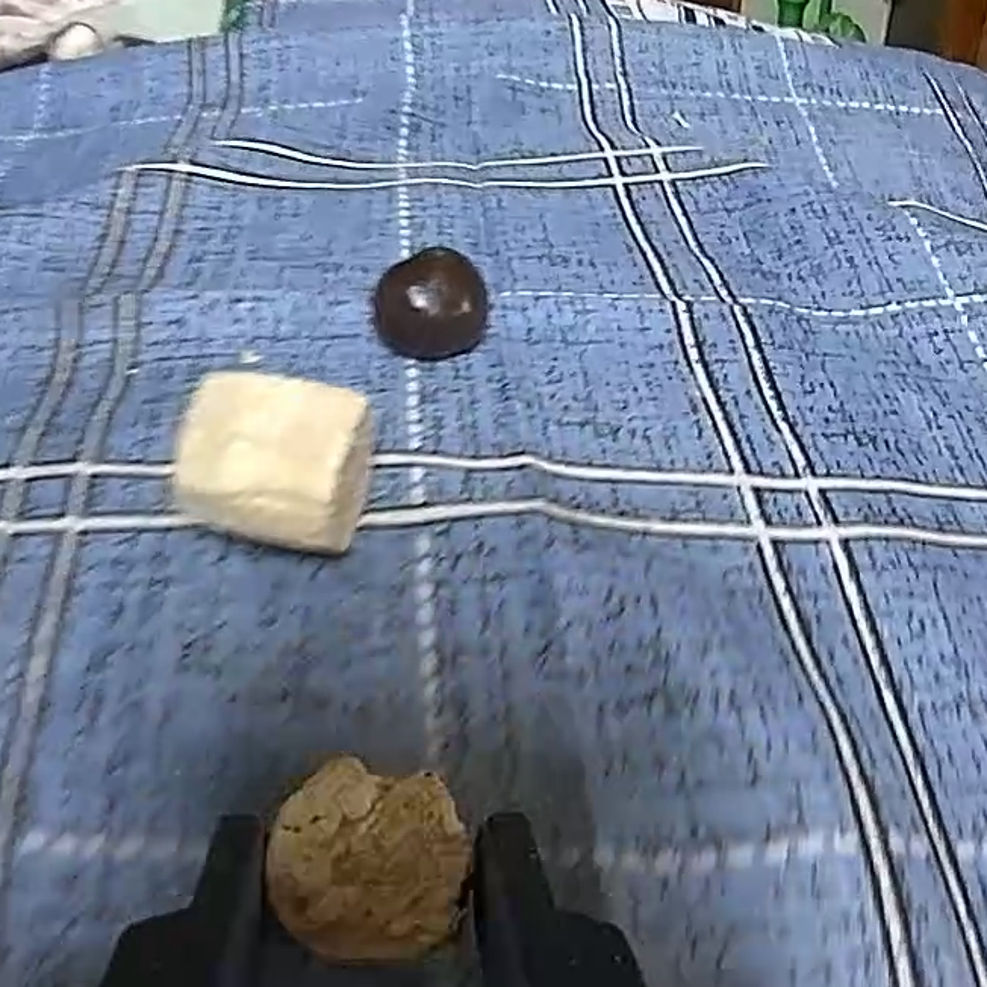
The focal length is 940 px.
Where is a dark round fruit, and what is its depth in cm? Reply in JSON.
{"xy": [430, 303], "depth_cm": 18.8}
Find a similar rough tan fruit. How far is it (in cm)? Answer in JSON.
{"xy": [370, 881], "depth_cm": 10.2}
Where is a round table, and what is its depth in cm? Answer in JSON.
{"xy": [907, 250], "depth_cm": 21.1}
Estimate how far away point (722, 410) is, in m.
0.183
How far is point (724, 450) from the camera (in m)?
0.175
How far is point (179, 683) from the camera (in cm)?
14.8
